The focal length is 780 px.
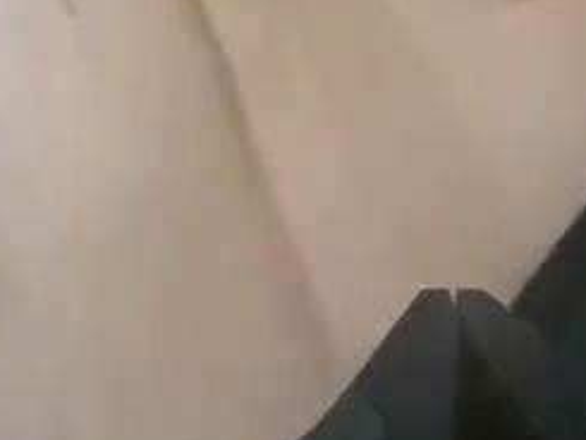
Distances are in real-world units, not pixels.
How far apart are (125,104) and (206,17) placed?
0.03m

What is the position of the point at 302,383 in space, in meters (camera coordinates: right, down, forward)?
(0.002, 0.031, 0.148)

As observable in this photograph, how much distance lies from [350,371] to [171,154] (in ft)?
0.21

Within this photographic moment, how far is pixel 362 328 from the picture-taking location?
151 mm

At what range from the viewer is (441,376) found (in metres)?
0.08

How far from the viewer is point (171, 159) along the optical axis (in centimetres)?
17.6

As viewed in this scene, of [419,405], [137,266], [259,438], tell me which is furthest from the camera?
[137,266]

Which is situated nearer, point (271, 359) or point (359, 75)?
point (271, 359)

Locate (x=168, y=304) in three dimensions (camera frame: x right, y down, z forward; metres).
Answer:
(-0.024, 0.017, 0.160)

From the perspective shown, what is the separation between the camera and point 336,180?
16.6 centimetres

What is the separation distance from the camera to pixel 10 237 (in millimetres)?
173

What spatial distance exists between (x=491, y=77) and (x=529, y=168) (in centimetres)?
2.5

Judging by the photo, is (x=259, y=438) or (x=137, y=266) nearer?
(x=259, y=438)

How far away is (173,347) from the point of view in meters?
0.16

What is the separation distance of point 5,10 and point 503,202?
0.444ft

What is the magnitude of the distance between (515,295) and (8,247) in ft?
0.35

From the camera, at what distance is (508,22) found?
0.18 m

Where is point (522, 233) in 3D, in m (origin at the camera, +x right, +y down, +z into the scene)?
(0.047, 0.003, 0.154)

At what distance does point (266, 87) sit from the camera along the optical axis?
0.593 feet

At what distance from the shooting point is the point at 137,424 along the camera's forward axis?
5.91 inches

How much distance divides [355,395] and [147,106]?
12.5 centimetres

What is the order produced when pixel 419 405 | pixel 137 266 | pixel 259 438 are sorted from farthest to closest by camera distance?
1. pixel 137 266
2. pixel 259 438
3. pixel 419 405

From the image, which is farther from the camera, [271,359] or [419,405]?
[271,359]
